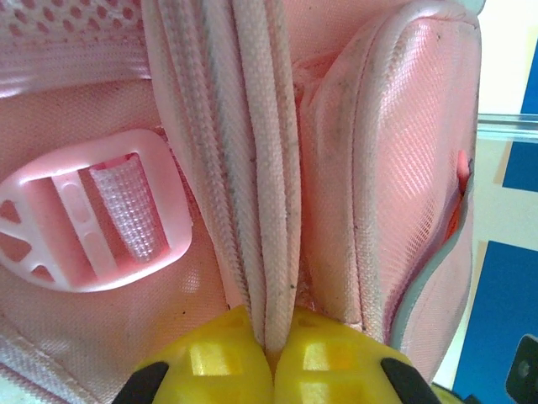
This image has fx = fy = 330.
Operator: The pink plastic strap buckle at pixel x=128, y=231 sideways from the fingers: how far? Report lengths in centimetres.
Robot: left by 3.7 centimetres
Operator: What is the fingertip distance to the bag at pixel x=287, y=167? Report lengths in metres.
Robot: roughly 0.048 metres
